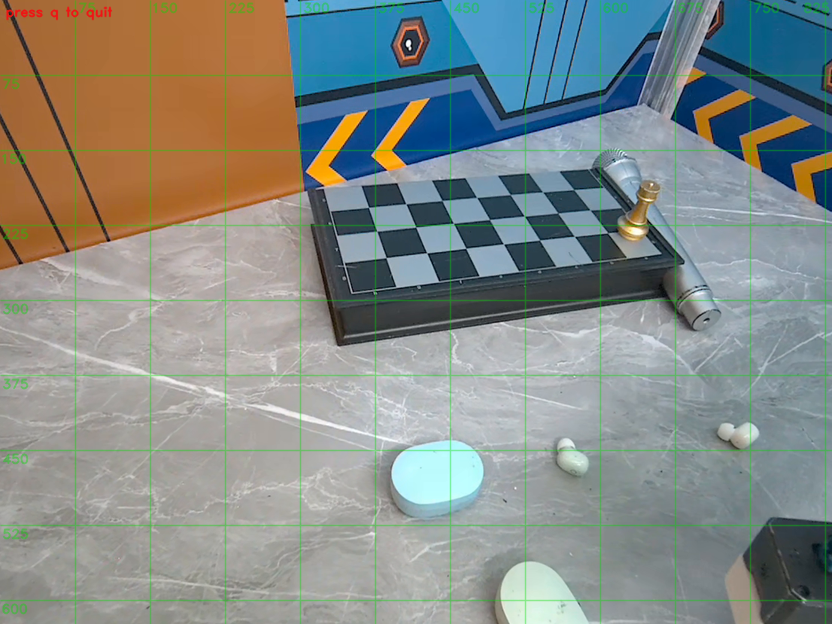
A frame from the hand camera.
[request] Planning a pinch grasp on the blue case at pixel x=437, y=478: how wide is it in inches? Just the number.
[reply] 2.3
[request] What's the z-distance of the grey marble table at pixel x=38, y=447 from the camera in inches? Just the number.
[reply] 13.0
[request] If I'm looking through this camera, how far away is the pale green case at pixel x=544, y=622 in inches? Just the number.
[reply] 10.5
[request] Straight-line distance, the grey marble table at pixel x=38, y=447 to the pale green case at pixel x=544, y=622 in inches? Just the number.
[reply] 13.1
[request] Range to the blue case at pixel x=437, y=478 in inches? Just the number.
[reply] 12.4
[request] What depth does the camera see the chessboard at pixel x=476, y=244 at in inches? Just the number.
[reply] 17.6
